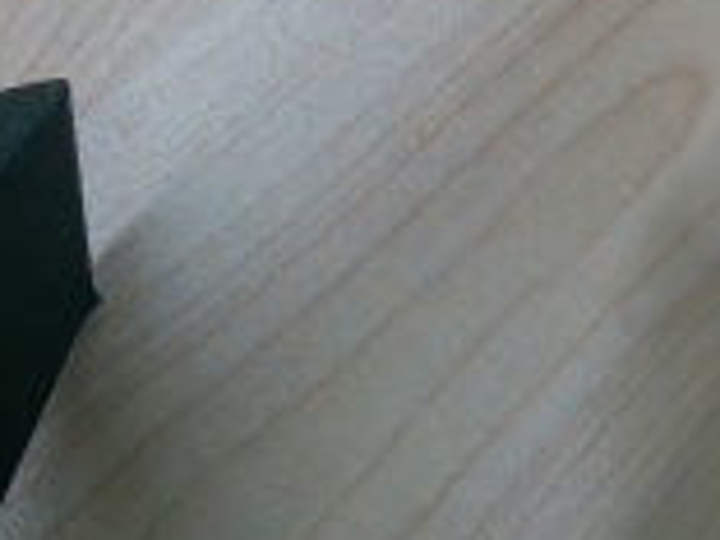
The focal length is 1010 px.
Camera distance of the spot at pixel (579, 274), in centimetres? 11 cm
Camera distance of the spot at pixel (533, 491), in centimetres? 10 cm
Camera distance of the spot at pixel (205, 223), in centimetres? 11 cm
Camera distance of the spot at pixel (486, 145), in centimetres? 11 cm
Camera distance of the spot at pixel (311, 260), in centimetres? 11 cm
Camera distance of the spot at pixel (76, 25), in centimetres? 12 cm
